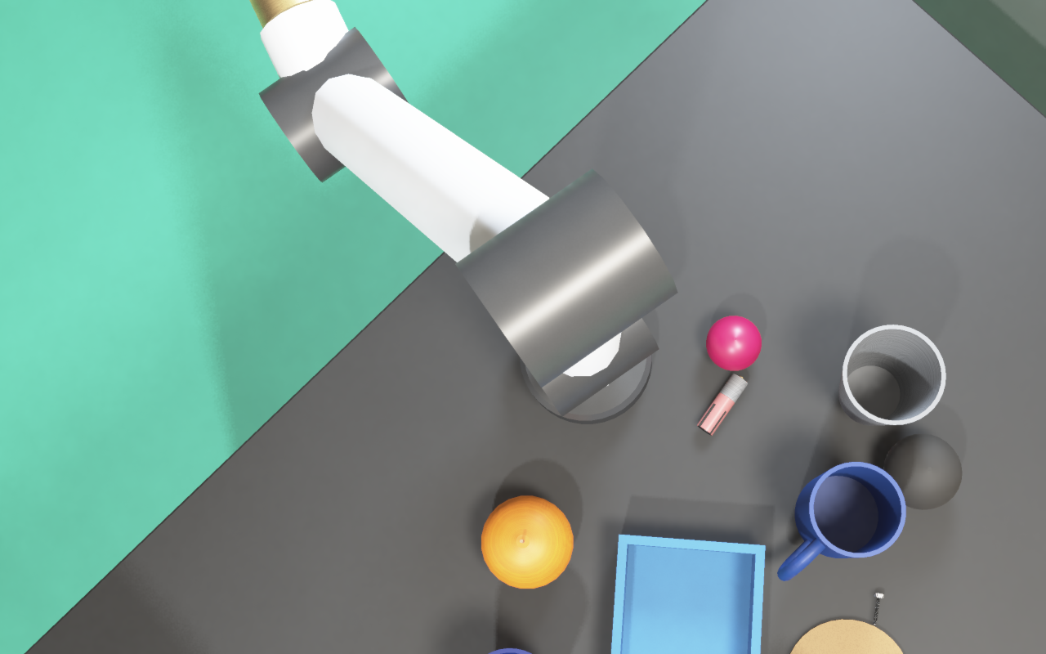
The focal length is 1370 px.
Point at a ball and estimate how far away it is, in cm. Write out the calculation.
Location: (733, 342)
Opposite edges: (706, 343), (761, 343)
Size in the image = 761 - 706 = 55 px
Real size ≈ 4.1 cm
Distance = focal length × real size / size in the image = 1370 × 4.1 / 55 = 102.1 cm
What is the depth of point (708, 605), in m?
1.05
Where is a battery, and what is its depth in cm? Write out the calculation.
Location: (722, 404)
Opposite edges: (703, 431), (741, 376)
Size in the image = √((741 - 703)² + (431 - 376)²) = 67 px
Real size ≈ 5.2 cm
Distance = focal length × real size / size in the image = 1370 × 5.2 / 67 = 106.3 cm
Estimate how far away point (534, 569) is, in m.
1.01
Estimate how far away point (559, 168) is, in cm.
112.4
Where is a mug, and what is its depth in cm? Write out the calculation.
Location: (846, 516)
Opposite edges: (822, 474), (847, 557)
Size in the image = √((847 - 822)² + (557 - 474)²) = 87 px
Real size ≈ 6.5 cm
Distance = focal length × real size / size in the image = 1370 × 6.5 / 87 = 102.4 cm
